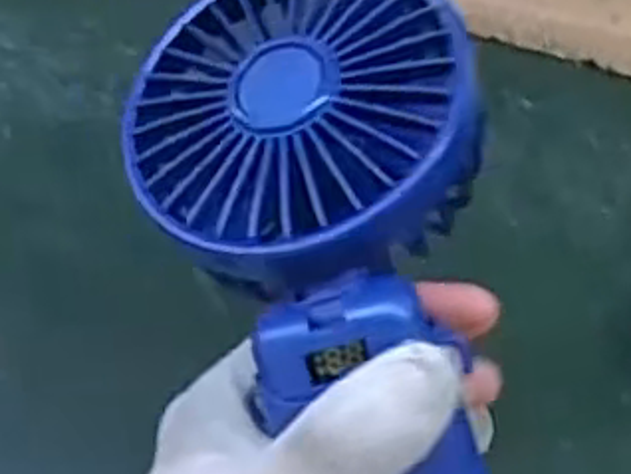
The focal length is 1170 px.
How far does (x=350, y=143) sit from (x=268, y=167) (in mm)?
20

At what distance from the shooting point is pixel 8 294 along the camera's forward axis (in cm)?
43.6

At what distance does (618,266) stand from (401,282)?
20.1cm

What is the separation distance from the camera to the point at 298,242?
26.7 cm

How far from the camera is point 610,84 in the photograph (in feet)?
1.660

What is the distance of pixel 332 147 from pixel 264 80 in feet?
0.089

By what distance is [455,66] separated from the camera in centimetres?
27.8

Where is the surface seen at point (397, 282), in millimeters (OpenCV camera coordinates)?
(19, 10, 268)

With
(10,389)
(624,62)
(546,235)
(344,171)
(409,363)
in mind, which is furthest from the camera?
(624,62)

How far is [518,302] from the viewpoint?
0.440m

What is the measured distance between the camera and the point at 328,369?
0.264 m

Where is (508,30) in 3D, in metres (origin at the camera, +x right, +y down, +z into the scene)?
(0.083, -0.089, 0.516)

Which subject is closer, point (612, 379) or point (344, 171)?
point (344, 171)

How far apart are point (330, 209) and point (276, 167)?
1.8 cm

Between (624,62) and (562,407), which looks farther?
(624,62)

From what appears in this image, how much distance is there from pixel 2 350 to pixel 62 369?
0.081 ft

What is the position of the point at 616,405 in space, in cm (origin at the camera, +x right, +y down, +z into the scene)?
(10.6, 6.0, 41.6)

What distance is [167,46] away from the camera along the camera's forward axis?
1.013 ft

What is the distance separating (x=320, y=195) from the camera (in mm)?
270

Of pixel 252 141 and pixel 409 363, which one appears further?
pixel 252 141

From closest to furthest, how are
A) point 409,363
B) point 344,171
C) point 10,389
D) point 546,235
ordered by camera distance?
point 409,363 < point 344,171 < point 10,389 < point 546,235

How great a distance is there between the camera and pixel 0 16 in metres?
0.525

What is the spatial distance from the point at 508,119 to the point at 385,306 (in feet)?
0.821
